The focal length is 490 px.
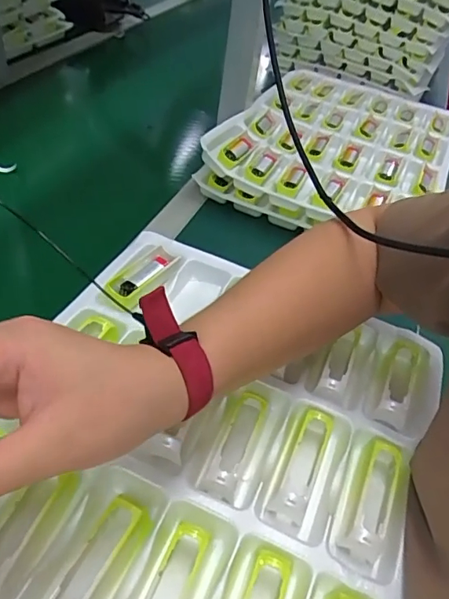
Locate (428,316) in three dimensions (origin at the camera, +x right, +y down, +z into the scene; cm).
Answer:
(14.3, 1.2, 34.5)

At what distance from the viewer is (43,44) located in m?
0.993

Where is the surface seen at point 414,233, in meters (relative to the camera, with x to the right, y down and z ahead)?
(0.131, -0.046, 0.338)

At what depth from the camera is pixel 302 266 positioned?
36.0cm

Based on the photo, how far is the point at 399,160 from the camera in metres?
0.728

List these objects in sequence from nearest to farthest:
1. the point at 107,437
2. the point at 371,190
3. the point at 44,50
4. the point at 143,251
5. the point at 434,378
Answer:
the point at 107,437
the point at 434,378
the point at 143,251
the point at 371,190
the point at 44,50

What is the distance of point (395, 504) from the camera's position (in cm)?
34.0

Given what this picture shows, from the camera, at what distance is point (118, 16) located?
1166 mm

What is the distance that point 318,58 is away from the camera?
0.993 metres

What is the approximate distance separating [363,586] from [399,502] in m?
0.064

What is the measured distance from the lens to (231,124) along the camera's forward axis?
68.6 cm

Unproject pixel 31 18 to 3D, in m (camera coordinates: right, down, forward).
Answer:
(-0.392, -0.572, 0.989)

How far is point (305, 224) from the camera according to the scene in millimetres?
623

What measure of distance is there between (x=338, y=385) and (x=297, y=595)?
15.6cm

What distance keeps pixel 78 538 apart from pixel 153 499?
5.2 centimetres

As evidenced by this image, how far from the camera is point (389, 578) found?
307 mm

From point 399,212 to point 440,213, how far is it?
4.4 cm

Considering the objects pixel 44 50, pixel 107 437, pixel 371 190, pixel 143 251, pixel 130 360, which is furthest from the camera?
pixel 44 50

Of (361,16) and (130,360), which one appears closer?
(130,360)

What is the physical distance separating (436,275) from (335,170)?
1.268 ft

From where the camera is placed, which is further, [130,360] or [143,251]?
[143,251]

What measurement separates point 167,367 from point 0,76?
827 millimetres

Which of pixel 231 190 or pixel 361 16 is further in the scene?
pixel 361 16
